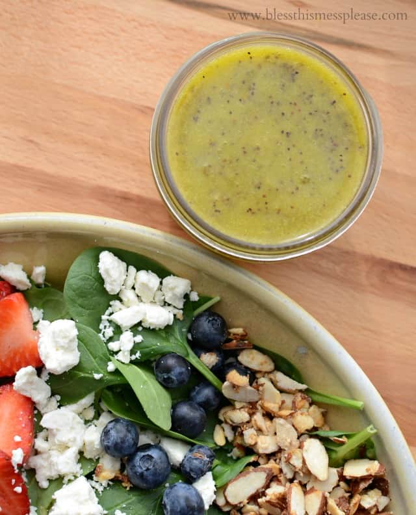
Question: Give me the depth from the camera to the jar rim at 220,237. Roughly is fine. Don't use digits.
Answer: thirty-four centimetres

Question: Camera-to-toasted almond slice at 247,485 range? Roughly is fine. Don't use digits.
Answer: thirty-five centimetres

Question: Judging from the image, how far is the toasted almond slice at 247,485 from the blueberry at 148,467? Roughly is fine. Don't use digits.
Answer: three centimetres

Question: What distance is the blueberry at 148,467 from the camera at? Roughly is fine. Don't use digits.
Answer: thirty-four centimetres

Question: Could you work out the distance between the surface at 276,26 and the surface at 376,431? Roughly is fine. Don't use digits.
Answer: fourteen centimetres

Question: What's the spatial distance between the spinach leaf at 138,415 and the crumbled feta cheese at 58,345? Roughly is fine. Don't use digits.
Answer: four centimetres

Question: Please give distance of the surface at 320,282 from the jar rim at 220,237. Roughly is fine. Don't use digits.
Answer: five centimetres

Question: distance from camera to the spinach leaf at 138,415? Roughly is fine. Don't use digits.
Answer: thirty-five centimetres

